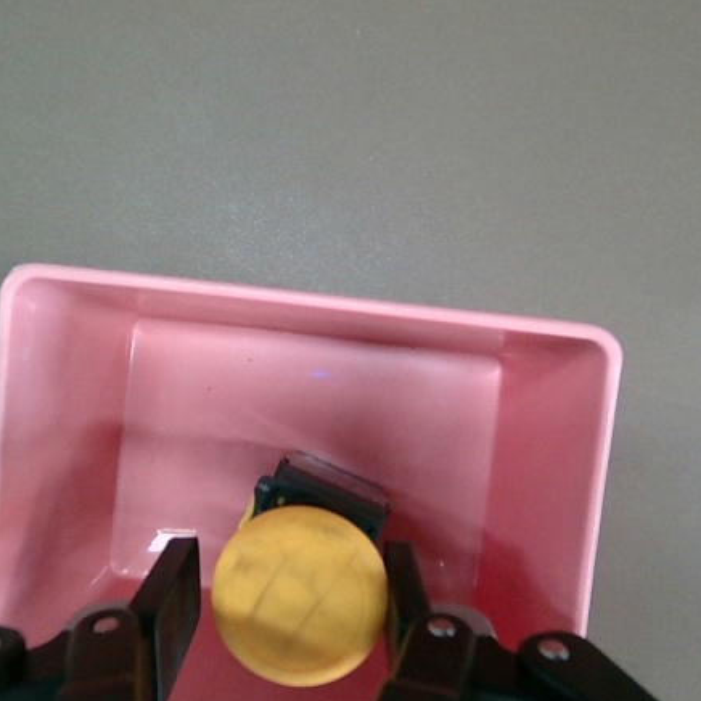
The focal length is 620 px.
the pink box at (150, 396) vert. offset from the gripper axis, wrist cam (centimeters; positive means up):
+3.8
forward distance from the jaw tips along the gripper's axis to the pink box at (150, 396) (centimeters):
5.1
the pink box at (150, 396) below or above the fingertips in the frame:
above
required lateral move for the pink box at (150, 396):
left
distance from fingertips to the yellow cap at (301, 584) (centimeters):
3.6
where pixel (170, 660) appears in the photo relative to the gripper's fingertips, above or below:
below
